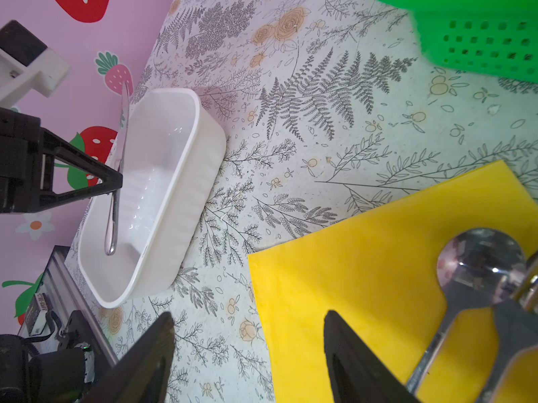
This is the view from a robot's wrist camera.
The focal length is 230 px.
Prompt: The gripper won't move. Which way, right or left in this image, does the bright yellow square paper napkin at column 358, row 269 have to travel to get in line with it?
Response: Left

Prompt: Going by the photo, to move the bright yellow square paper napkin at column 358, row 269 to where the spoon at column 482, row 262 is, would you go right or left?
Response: Right

